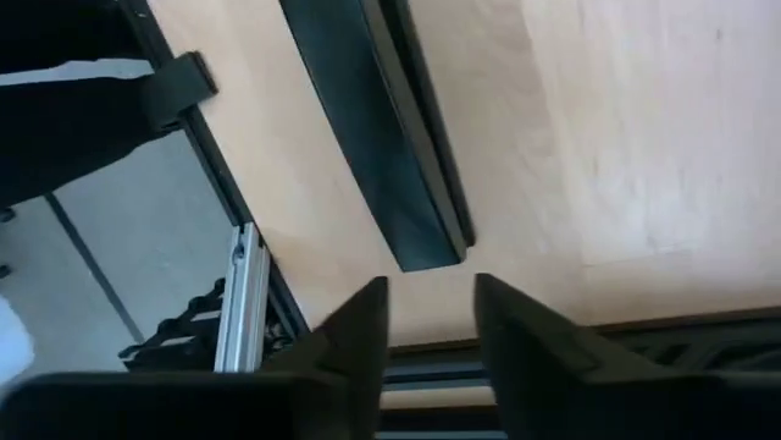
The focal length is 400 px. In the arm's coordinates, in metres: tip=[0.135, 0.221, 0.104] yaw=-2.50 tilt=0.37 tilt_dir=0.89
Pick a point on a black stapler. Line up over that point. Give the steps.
Black stapler: pixel (380, 135)
Spot straight below the gripper: (487, 174)
Error right in the image ≈ -0.037 m
Error up in the image ≈ 0.028 m
Image right, in the arm's axes = (cos(yaw), sin(yaw)) = (cos(-2.50), sin(-2.50)) = (-0.801, -0.598)
Image up, in the arm's axes = (-sin(yaw), cos(yaw)) = (0.598, -0.801)
Move = error right × image right + error up × image up = -0.037 × (-0.801, -0.598) + 0.028 × (0.598, -0.801) = (0.046, 0.000) m
Target = tip + move = (0.135, 0.221) + (0.046, 0.000) = (0.181, 0.221) m
Distance to move = √(0.046² + 0.000²) = 0.046 m
Lined up already (within 0.02 m)? 0.046 ≥ 0.02, so no
